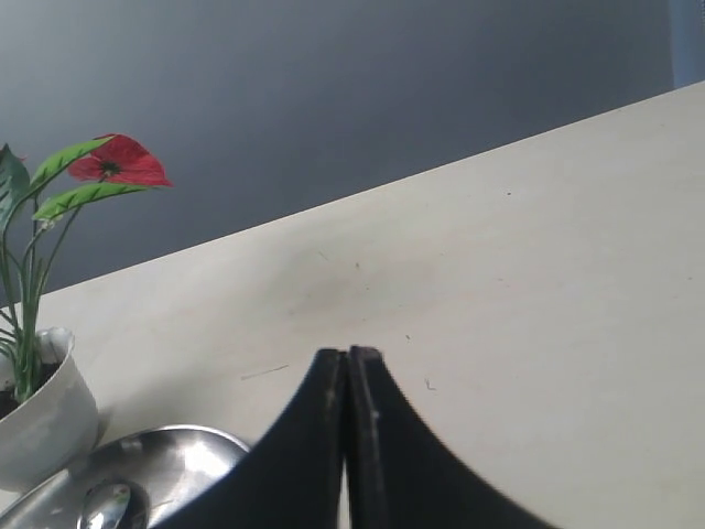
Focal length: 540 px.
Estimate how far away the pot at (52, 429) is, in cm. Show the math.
Physical size ≈ 11.8 cm
Edges: (49, 328), (49, 476)
Apparent size = 476 - 328 = 148 px
Depth = focal length * physical size / apparent size = 540 * 11.8 / 148 = 43.1 cm
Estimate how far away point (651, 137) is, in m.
0.56
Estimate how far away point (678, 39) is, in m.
0.91
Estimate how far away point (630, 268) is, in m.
0.41
